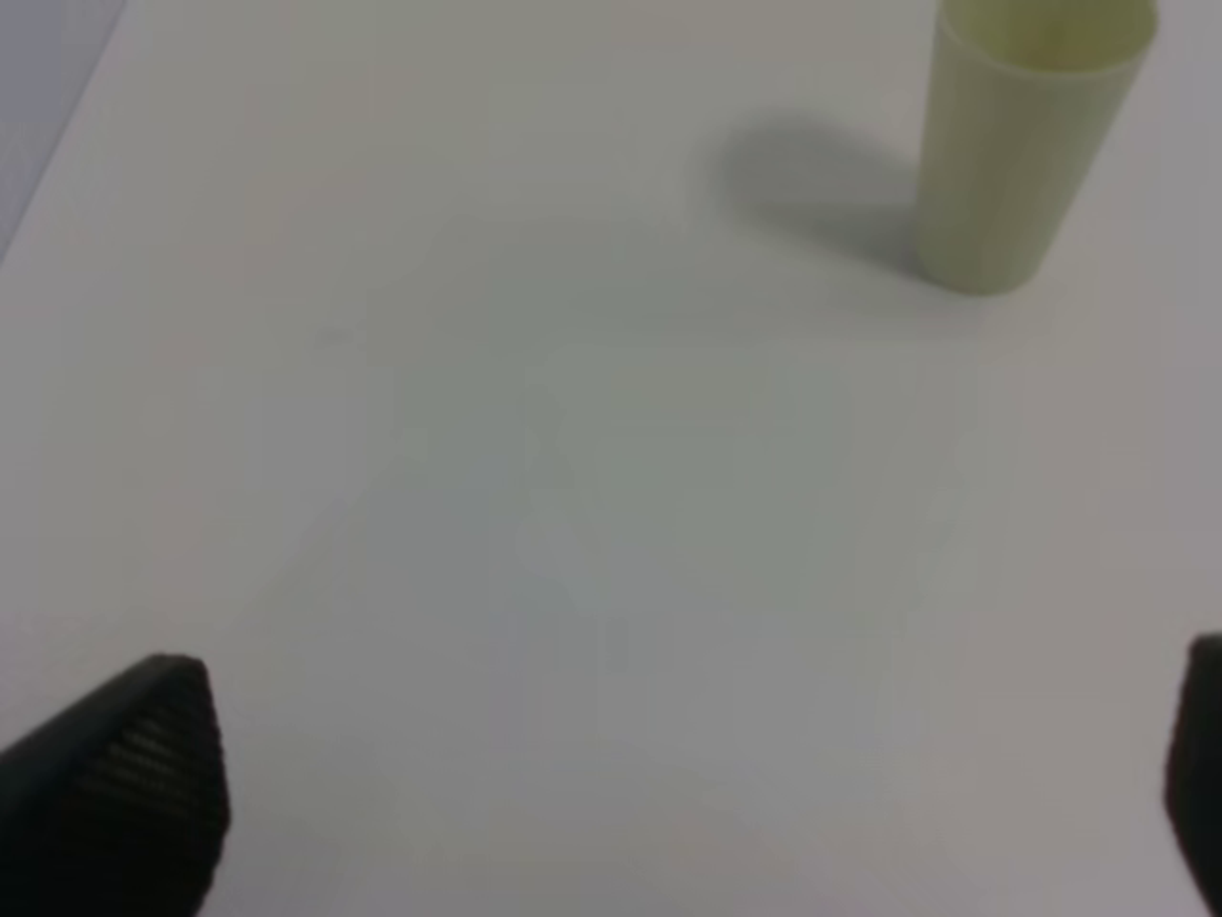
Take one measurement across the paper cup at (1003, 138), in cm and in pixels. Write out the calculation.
Actual size ≈ 5.7 cm
Endpoints: (926, 129), (1097, 151)
Apparent size = √((1097 − 926)² + (151 − 129)²) = 172 px
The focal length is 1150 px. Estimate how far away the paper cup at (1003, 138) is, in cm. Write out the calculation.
Depth = focal length × actual size ÷ apparent size = 1150 × 5.7 ÷ 172 = 38.1 cm
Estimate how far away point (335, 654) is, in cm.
36.9
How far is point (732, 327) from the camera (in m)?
0.456
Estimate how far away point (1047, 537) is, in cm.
39.4
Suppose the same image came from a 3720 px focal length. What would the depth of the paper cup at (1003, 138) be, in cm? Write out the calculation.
Depth = focal length × actual size ÷ apparent size = 3720 × 5.7 ÷ 172 = 123.3 cm
